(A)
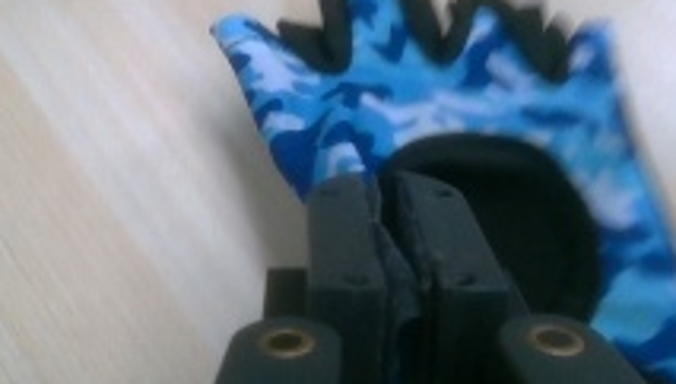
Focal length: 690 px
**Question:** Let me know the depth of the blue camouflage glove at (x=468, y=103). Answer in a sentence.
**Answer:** The camera sees the blue camouflage glove at (x=468, y=103) at a depth of 131 millimetres.

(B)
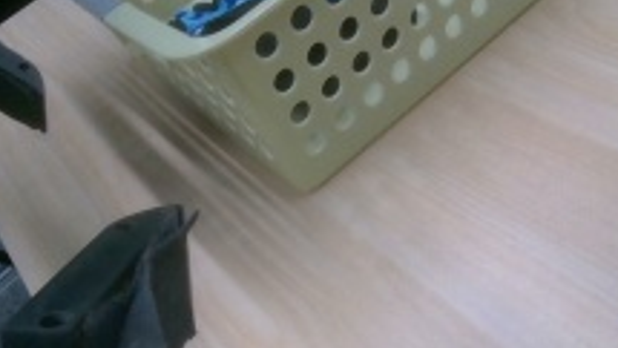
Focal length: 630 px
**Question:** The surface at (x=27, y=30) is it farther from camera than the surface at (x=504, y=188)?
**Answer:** Yes

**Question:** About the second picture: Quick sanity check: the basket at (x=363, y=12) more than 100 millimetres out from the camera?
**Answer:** Yes

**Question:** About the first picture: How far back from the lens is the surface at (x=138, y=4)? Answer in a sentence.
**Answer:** Measured from the camera, the surface at (x=138, y=4) is 158 millimetres away.

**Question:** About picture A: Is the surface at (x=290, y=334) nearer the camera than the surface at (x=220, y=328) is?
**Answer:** Yes

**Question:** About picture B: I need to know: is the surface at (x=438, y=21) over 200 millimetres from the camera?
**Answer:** Yes

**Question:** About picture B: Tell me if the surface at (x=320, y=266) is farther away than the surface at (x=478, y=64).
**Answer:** No

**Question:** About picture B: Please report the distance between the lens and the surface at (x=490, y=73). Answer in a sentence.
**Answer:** The surface at (x=490, y=73) is at a depth of 259 millimetres.

